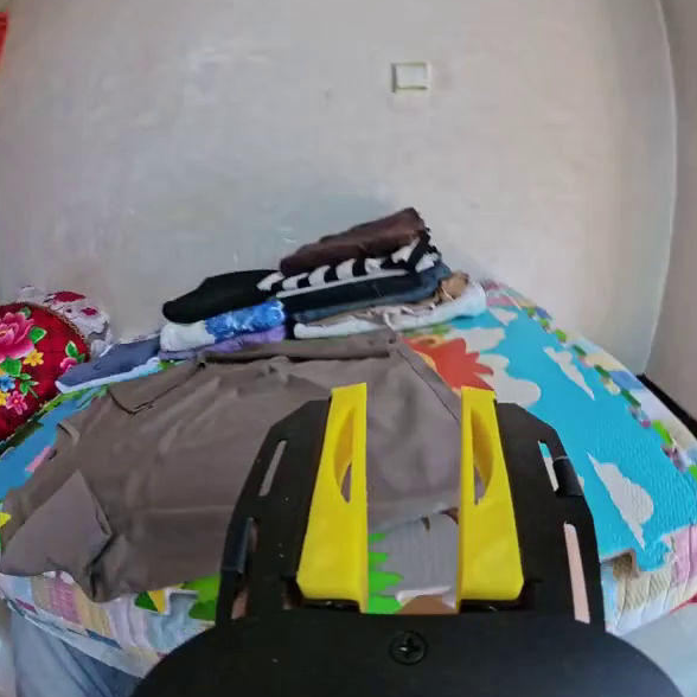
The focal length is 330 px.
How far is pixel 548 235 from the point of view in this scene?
1219mm

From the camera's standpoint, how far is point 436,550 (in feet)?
0.96

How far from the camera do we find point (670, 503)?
239mm

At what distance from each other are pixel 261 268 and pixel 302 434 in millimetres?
1355

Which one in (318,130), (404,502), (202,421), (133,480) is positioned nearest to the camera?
(404,502)

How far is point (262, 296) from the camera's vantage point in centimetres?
96.8

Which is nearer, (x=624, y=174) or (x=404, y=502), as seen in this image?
(x=404, y=502)

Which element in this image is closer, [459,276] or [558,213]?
[459,276]

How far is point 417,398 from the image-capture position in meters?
0.55

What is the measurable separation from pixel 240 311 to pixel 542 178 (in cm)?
124.7

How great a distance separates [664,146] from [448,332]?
5.053 ft

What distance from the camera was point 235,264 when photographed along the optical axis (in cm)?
135.4

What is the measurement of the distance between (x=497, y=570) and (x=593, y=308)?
174.3cm

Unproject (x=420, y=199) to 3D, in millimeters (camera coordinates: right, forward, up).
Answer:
(257, 1211, 581)

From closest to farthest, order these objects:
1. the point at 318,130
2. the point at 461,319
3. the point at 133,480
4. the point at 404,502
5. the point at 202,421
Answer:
the point at 404,502 → the point at 133,480 → the point at 202,421 → the point at 461,319 → the point at 318,130

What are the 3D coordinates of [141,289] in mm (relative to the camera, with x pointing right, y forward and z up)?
(-953, 1396, 285)

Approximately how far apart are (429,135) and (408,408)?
1090 millimetres

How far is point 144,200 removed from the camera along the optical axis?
1.24m

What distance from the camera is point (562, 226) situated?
1.20 metres

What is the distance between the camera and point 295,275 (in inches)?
38.91

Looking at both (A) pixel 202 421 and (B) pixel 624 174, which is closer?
(A) pixel 202 421

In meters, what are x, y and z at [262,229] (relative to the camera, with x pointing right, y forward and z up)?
(-0.351, 1.292, 0.474)

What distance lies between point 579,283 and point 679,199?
756 millimetres
